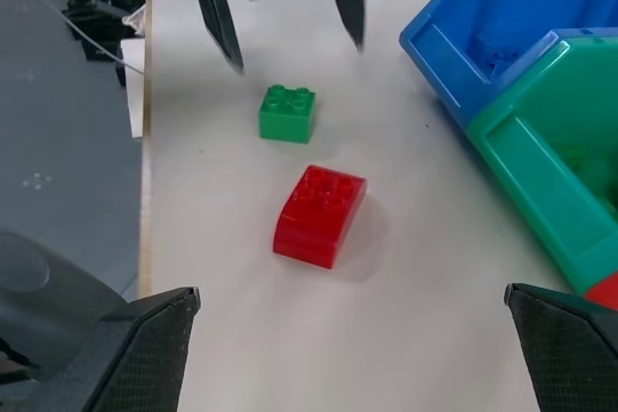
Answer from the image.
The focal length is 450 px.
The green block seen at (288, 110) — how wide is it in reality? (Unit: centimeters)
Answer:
3
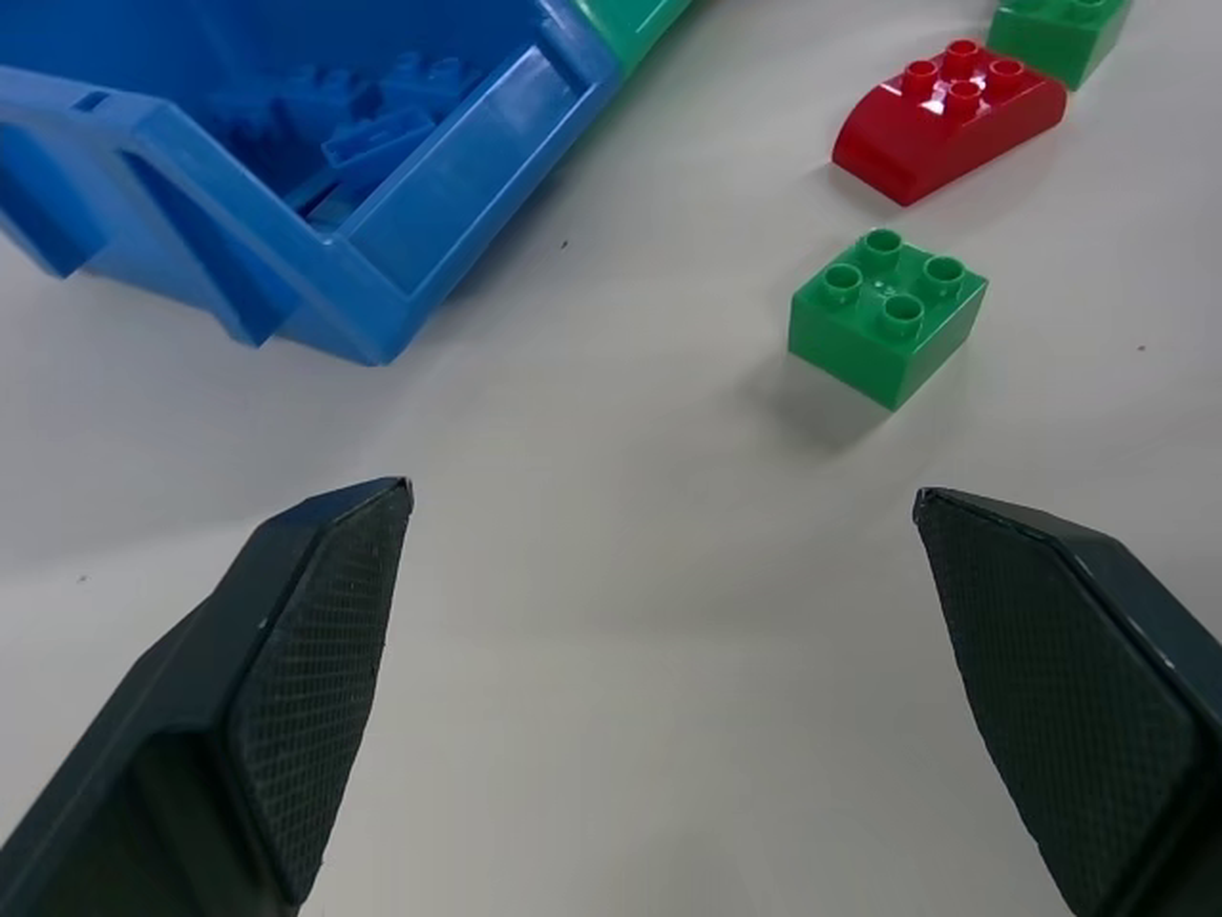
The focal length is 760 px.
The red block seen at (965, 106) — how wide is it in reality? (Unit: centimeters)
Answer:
4
